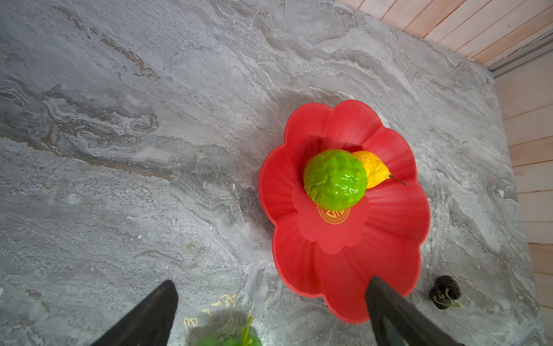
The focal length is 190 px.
**Question:** is the robot hand on the right or left of the red flower-shaped fruit bowl @ <344, 285> in this shot?
**Answer:** left

**Question:** To sit in the horizontal centre of the image, should the small yellow fruit @ <373, 167> move right or left?
**Answer:** left

**Question:** Relative to the photo, should the bumpy lime-green ball @ <335, 179> be pushed down or up so it arrives at the red flower-shaped fruit bowl @ <344, 285>?
**Answer:** down

**Question:** Does 200 mm of forward motion overshoot the red flower-shaped fruit bowl @ <344, 285>, in terms of where the gripper's fingertips end up? (Y/N)
**Answer:** Y

**Question:** Going sideways, which direction moves the gripper away from the bumpy lime-green ball @ <335, 179>: right or left?
**Answer:** left

**Question:** Does the red flower-shaped fruit bowl @ <344, 285> need to move down or up in the image so that it reaches the small yellow fruit @ <373, 167>?
**Answer:** up

